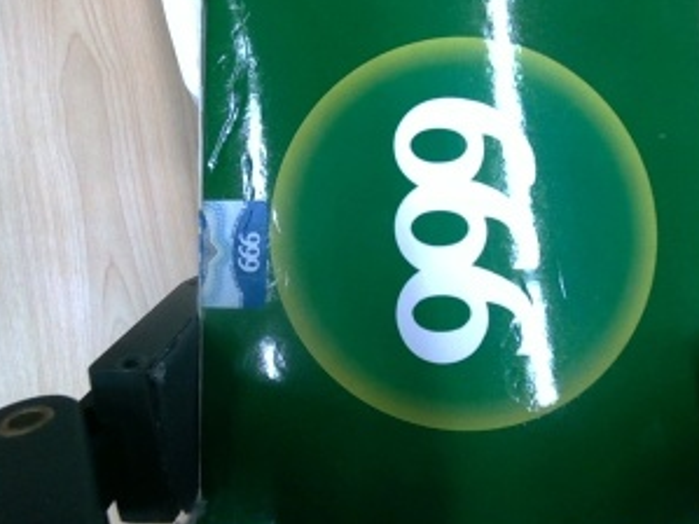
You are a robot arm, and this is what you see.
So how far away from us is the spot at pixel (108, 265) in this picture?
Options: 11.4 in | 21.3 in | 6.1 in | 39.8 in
11.4 in
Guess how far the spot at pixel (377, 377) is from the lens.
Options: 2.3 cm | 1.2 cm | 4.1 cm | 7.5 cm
7.5 cm
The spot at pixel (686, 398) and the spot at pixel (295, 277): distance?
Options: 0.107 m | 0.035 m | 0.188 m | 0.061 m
0.061 m
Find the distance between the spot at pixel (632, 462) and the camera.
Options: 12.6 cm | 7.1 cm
7.1 cm
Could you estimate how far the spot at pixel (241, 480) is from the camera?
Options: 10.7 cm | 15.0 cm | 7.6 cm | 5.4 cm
7.6 cm
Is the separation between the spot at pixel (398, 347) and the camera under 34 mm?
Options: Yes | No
No
